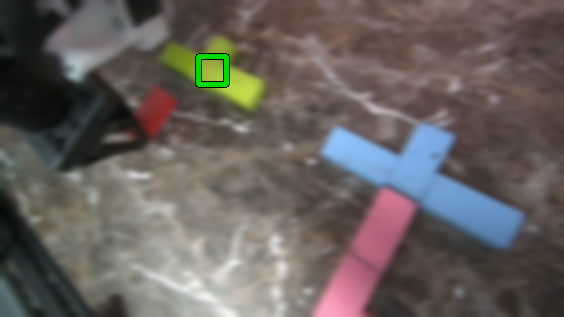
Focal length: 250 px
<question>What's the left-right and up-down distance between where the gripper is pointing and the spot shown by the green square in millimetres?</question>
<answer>45 millimeters left, 50 millimeters up.</answer>
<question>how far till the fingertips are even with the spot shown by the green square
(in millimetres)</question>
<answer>Approximately 243 millimeters.</answer>
